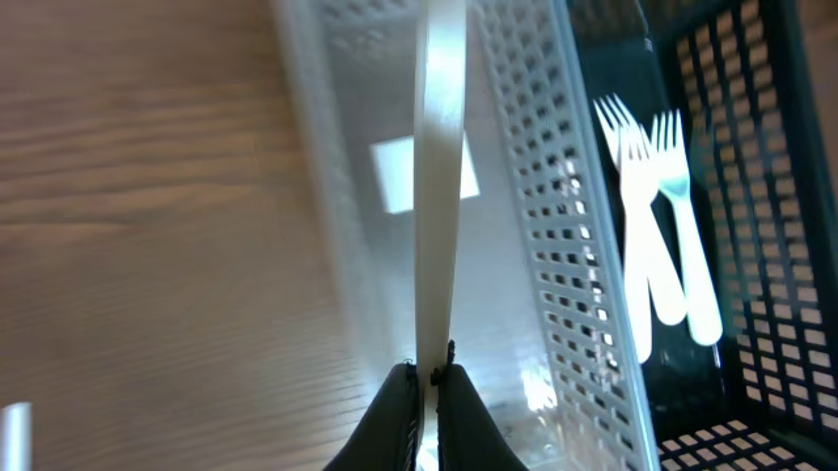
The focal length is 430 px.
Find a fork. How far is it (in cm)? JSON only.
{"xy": [668, 135], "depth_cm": 28.0}
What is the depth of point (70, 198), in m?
0.250
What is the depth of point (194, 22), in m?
0.257
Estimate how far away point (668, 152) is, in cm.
27.9
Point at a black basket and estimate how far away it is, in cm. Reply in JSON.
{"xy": [702, 58], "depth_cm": 25.6}
